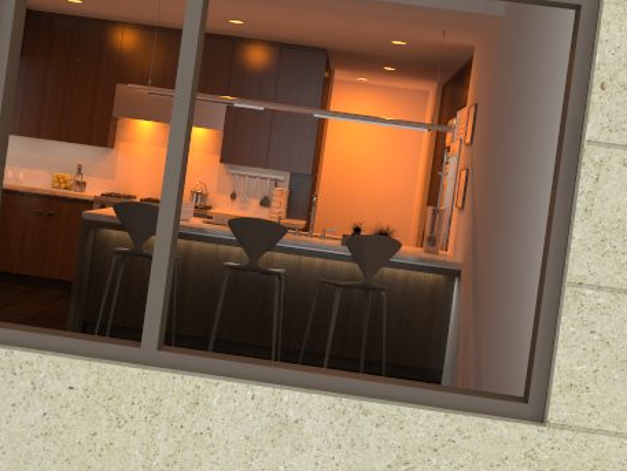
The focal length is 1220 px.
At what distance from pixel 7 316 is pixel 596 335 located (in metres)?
5.87

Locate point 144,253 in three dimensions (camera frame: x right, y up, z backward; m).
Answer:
(-1.18, -0.12, -8.50)

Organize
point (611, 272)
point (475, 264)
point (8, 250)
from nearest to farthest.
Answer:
1. point (611, 272)
2. point (475, 264)
3. point (8, 250)

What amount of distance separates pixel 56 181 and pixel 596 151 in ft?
26.2

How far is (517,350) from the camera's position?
219 inches

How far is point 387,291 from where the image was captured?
891cm

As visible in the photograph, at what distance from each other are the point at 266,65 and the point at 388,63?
56.6 inches

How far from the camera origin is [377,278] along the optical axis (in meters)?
8.90

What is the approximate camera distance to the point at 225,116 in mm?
11562

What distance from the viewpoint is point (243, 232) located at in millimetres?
8447

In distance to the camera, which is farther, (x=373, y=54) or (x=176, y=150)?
(x=373, y=54)

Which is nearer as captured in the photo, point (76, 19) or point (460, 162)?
point (460, 162)

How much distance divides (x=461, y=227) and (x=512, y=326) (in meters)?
3.16

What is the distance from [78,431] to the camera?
4708mm

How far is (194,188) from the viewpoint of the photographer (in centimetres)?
1169

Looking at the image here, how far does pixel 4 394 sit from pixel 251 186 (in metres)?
7.28

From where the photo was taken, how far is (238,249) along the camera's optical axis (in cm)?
893

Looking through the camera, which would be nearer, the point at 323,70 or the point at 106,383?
the point at 106,383

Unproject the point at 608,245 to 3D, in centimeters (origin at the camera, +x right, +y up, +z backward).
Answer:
(111, -3, -458)

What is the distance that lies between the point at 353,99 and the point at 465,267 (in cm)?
732

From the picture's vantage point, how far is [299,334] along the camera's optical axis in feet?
29.4

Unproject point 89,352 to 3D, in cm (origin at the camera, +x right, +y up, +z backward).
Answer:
(-87, -45, -478)

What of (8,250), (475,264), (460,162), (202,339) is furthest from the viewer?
(8,250)
